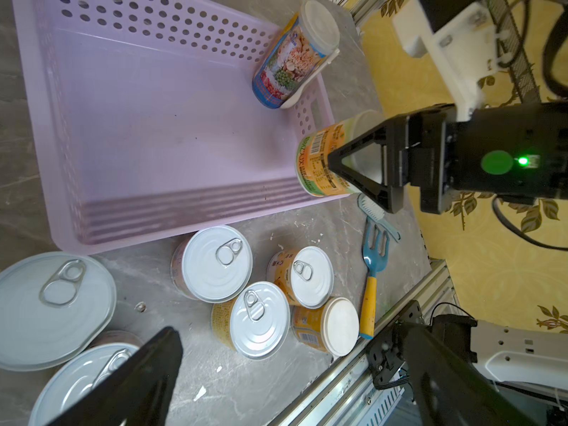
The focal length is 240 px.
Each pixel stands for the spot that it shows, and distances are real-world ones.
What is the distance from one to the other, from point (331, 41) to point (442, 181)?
0.246 m

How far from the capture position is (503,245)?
0.568m

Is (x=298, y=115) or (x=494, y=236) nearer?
(x=298, y=115)

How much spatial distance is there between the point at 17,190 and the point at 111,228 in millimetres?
79

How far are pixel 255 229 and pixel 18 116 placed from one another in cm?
26.9

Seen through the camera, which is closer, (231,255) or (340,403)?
(231,255)

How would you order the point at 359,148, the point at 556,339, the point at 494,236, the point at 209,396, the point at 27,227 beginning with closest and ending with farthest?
the point at 359,148 → the point at 27,227 → the point at 209,396 → the point at 556,339 → the point at 494,236

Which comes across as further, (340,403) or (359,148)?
(340,403)

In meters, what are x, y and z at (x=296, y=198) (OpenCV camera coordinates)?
(0.022, -0.024, 0.408)

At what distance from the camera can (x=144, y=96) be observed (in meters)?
0.301

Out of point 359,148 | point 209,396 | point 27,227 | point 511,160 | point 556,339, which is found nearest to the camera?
point 511,160

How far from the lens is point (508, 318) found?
59.0 cm

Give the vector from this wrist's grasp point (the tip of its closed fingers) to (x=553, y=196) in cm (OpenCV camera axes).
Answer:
(15.6, -5.7, 3.9)

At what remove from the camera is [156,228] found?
0.918ft

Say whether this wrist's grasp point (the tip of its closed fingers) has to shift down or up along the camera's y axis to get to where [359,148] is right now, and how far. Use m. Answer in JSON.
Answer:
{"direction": "up", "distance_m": 0.100}

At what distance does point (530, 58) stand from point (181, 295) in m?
0.757

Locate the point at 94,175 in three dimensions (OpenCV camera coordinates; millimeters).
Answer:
(-201, -38, 257)

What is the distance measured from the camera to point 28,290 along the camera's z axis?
174 millimetres

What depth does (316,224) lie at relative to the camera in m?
0.427

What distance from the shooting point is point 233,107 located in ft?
1.226

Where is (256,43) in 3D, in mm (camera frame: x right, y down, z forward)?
(-41, -244, 358)

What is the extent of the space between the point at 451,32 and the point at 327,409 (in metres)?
0.440

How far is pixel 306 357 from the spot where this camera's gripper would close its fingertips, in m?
0.308

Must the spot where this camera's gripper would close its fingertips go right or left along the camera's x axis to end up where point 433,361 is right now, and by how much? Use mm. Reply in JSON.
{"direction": "right", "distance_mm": 46}

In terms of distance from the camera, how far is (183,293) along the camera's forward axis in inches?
10.63

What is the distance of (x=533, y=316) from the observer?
1.809 ft

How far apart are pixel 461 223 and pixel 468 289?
0.568 ft
